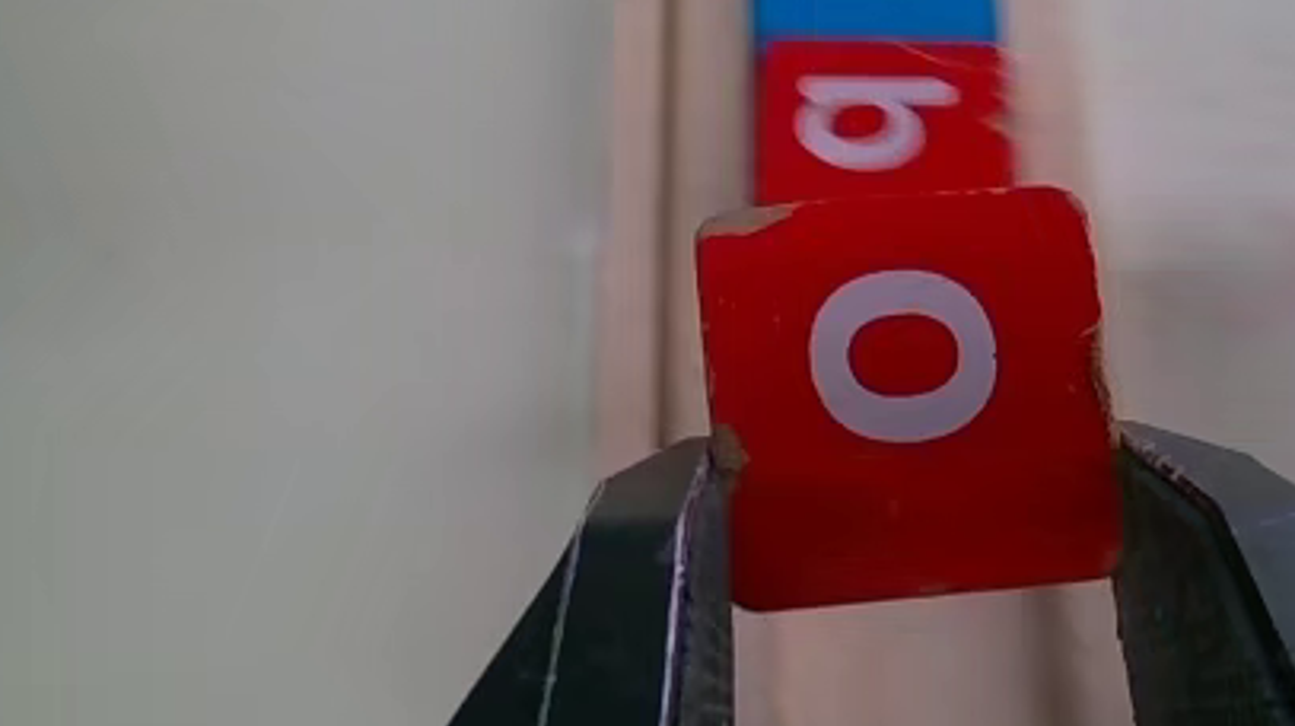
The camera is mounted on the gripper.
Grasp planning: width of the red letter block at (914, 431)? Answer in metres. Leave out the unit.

0.030

